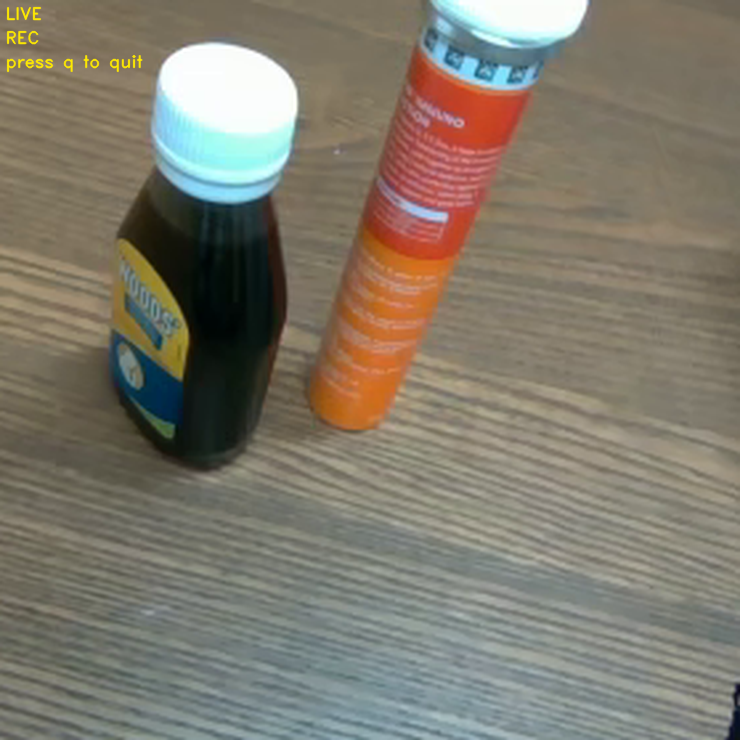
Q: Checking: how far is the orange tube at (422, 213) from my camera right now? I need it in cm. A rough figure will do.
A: The camera sees the orange tube at (422, 213) at a depth of 20 cm.
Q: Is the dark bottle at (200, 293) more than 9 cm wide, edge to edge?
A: No
